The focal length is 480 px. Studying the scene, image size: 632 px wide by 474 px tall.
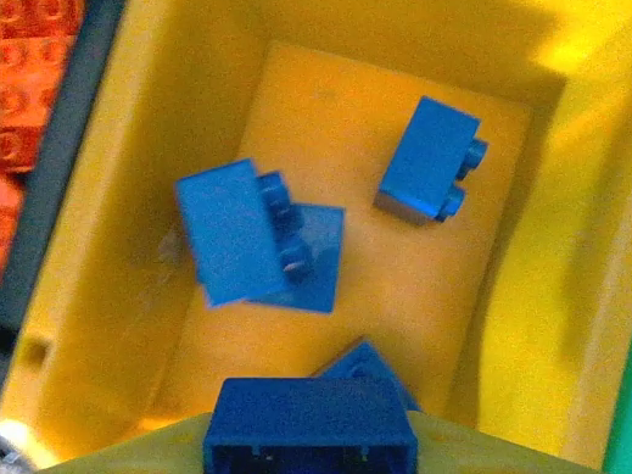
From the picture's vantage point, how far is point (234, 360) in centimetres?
17.0

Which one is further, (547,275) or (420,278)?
(420,278)

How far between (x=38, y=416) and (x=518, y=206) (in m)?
0.144

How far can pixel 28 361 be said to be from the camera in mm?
98

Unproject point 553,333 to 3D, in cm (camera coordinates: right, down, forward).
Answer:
(5.3, 2.1, 10.6)

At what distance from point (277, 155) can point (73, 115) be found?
3.23 inches

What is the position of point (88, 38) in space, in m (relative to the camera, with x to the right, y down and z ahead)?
(-0.050, -0.044, 0.105)

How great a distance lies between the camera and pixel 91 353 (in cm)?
11.1

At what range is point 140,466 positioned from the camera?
0.221 feet

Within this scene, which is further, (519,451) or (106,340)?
(106,340)

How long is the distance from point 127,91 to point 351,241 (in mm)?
94

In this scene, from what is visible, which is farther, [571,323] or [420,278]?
[420,278]

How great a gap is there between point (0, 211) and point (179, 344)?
0.076 metres

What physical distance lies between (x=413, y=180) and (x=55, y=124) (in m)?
0.095

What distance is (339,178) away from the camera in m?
0.174

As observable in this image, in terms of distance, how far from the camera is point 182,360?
0.170m

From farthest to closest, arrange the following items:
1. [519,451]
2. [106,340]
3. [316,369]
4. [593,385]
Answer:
1. [316,369]
2. [106,340]
3. [593,385]
4. [519,451]

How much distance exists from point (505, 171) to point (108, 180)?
0.433ft

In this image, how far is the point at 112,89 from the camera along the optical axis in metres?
0.102

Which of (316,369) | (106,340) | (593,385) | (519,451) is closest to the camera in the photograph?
(519,451)

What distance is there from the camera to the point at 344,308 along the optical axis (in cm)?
17.0

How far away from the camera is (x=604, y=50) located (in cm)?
12.5

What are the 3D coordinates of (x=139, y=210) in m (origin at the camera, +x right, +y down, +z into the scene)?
(-0.043, -0.006, 0.115)
